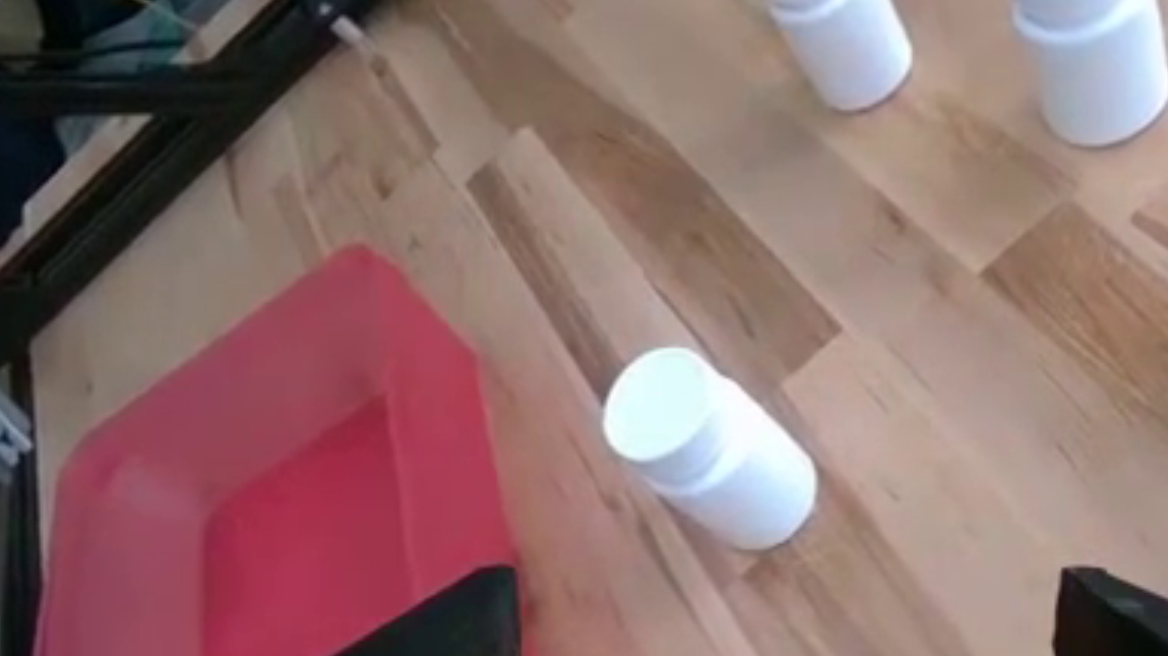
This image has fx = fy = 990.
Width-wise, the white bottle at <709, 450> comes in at 3.7 centimeters.
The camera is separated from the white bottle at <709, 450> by 27.4 centimeters.
